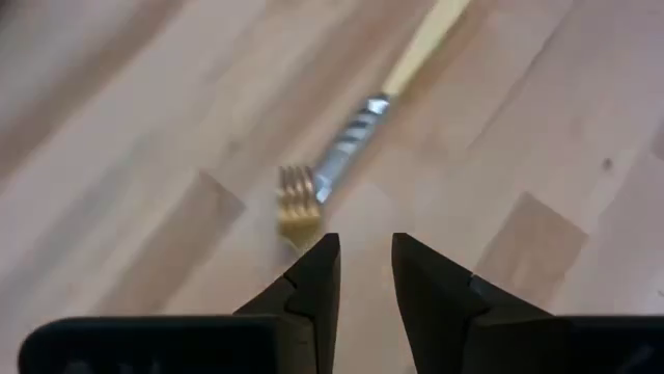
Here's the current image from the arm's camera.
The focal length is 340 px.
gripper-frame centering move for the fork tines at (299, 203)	3.2 centimetres to the left, 2.2 centimetres down
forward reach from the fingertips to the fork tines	9.4 centimetres
